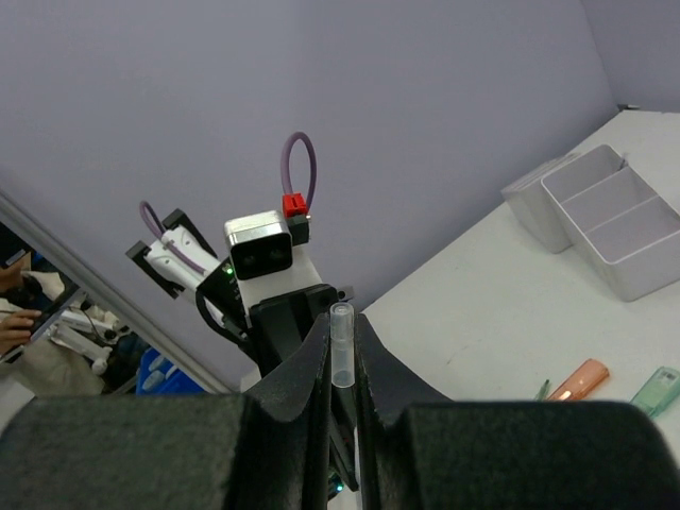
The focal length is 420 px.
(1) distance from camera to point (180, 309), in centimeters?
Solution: It's about 82 centimeters away.
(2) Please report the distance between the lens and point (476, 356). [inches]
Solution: I'd estimate 24 inches.
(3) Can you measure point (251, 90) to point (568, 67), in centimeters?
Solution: About 62 centimeters, straight-line.
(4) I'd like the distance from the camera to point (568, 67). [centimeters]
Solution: 82 centimeters, roughly.
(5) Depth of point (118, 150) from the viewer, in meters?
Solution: Somewhere near 0.69 meters.
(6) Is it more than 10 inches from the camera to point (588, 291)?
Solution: yes
